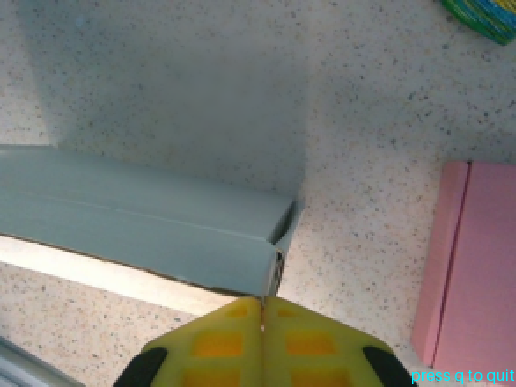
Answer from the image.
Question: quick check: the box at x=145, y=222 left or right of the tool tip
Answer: Left

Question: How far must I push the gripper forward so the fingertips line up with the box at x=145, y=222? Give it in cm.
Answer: Approximately 5.8 centimeters

